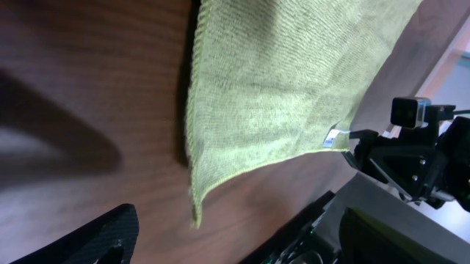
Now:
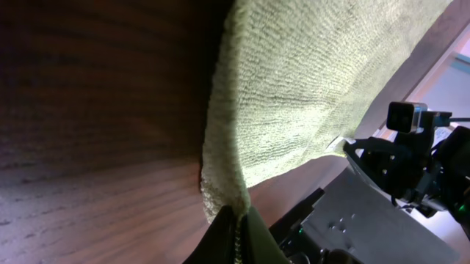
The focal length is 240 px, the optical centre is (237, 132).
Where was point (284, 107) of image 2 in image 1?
[263, 93]
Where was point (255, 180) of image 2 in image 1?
[251, 163]
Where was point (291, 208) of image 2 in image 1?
[301, 210]
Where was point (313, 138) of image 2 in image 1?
[303, 129]
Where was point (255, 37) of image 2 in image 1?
[227, 35]
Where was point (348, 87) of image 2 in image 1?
[327, 80]
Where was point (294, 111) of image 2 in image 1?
[275, 98]
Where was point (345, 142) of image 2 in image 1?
[343, 137]
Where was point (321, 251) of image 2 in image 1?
[334, 251]
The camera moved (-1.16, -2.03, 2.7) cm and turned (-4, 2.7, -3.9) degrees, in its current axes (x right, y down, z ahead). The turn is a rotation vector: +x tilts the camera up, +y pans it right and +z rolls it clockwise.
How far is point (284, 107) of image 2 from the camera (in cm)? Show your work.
Match in image 1: (263, 93)
Lens distortion: small
With the camera's turn undone = (263, 93) rotated by (4, -2.7, 3.9) degrees = (255, 77)
Parallax in y = 77 - 107 = -30 px
Pixels from centre = 77 - 132 = -55 px
Depth = (focal length * move down - pixels from centre * move ahead) / parallax = (240 * (-2.03) - (-55) * 2.7) / (-30) = (-487.2 - (-148.5)) / (-30) = -338.7 / (-30) = 11.3 cm
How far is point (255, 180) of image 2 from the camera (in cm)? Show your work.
Match in image 1: (251, 163)
Lens distortion: small
With the camera's turn undone = (251, 163) rotated by (4, -2.7, 3.9) degrees = (238, 147)
Parallax in y = 147 - 180 = -33 px
Pixels from centre = 147 - 132 = 15 px
Depth = (focal length * move down - pixels from centre * move ahead) / parallax = (240 * (-2.03) - 15 * 2.7) / (-33) = (-487.2 - 40.5) / (-33) = -527.7 / (-33) = 16.0 cm
